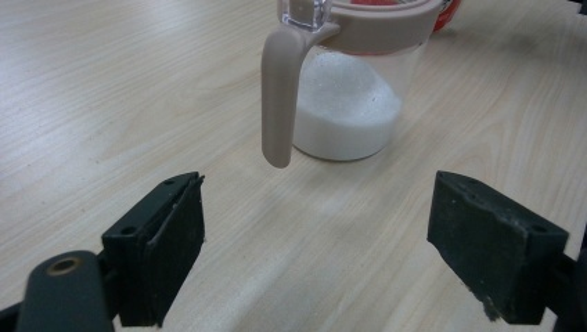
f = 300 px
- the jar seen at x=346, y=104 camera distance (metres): 0.163
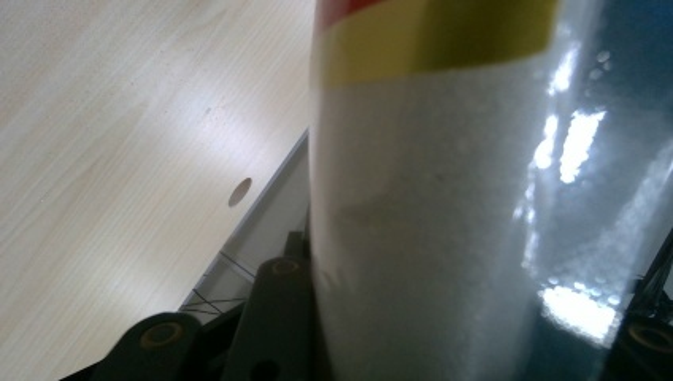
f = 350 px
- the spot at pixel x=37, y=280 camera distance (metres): 0.248
